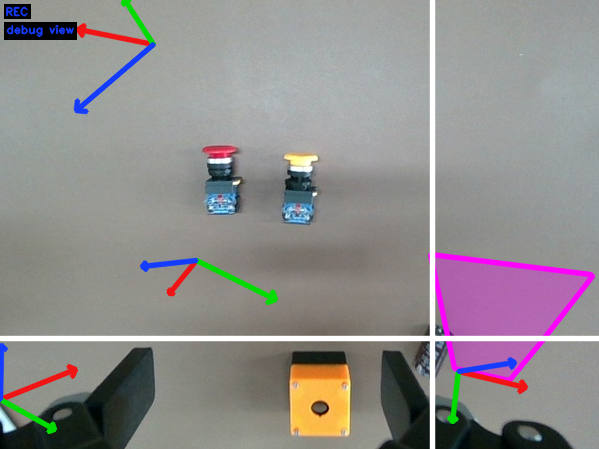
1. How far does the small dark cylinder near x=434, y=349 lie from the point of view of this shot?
0.489 m.
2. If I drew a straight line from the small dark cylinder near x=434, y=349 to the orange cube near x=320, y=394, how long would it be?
0.154 m.
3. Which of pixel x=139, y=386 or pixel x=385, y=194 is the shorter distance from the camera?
Pixel x=139, y=386.
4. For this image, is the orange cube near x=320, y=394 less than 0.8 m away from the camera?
Yes.
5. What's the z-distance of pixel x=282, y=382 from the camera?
0.534 m.
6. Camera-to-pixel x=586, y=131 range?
0.446 m.
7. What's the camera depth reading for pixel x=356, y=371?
0.526 m.
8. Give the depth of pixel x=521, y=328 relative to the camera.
0.506 m.
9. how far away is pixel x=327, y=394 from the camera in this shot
0.465 m.
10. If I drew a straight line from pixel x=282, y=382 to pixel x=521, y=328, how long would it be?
0.322 m.
